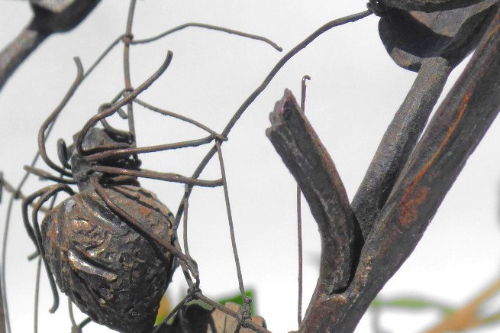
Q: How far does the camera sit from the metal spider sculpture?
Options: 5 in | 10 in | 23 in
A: 10 in
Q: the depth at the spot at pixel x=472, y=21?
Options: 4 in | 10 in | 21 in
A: 10 in
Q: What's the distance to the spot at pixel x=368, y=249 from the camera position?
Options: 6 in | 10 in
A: 10 in
